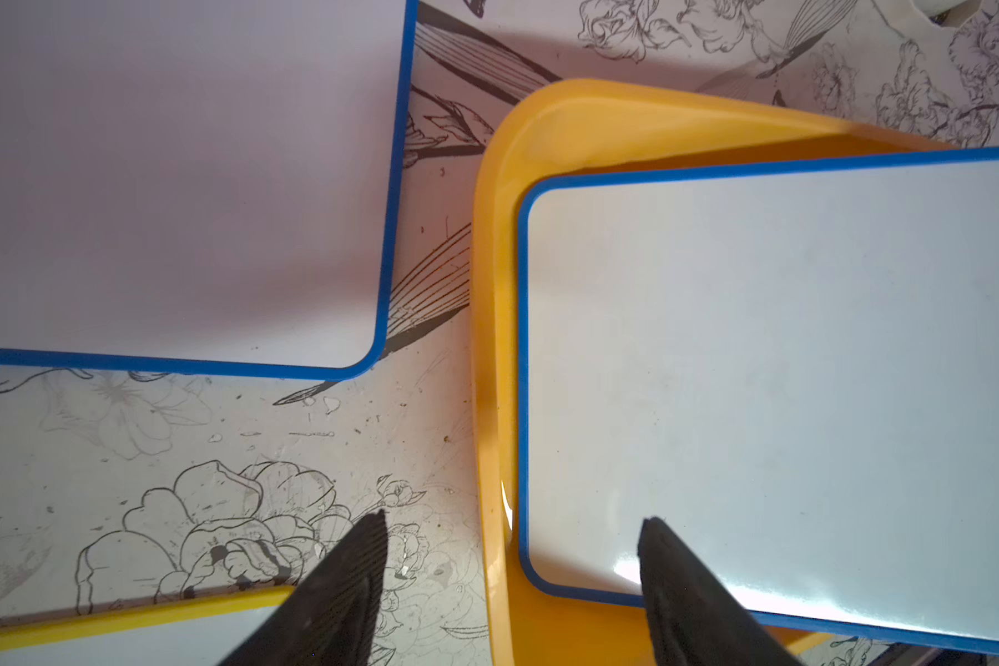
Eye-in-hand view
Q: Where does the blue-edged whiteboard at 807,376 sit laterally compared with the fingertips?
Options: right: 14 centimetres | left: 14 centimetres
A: right: 14 centimetres
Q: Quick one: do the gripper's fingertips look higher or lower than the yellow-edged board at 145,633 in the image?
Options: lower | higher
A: higher
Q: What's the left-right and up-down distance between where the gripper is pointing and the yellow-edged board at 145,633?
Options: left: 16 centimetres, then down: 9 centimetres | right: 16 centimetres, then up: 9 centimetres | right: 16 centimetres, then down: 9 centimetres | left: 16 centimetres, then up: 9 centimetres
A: left: 16 centimetres, then down: 9 centimetres
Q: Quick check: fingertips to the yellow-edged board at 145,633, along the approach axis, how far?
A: 2 centimetres
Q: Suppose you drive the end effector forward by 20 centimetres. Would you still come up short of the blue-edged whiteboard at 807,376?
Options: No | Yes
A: No
